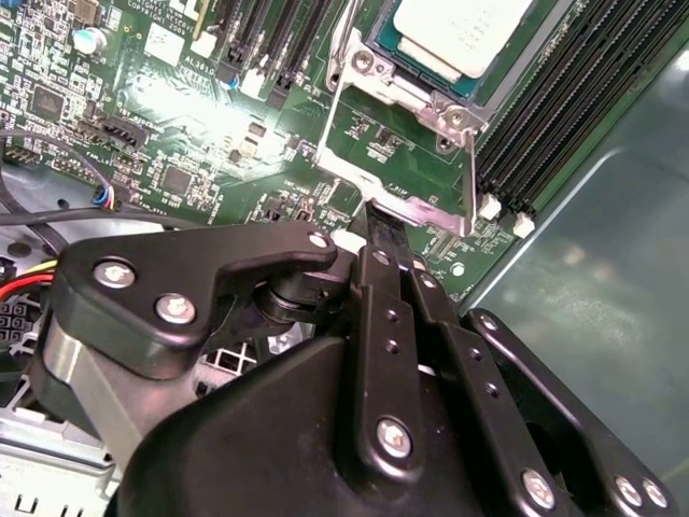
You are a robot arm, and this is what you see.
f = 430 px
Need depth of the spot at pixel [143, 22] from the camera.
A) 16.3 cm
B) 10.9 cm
A) 16.3 cm
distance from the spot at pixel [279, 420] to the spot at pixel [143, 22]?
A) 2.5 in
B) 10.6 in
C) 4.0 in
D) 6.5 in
D) 6.5 in
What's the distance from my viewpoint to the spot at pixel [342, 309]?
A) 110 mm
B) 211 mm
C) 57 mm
A) 110 mm
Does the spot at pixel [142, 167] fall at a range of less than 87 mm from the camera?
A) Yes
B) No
B) No
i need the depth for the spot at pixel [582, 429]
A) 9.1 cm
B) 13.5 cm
A) 9.1 cm
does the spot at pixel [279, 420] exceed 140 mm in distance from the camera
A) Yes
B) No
B) No
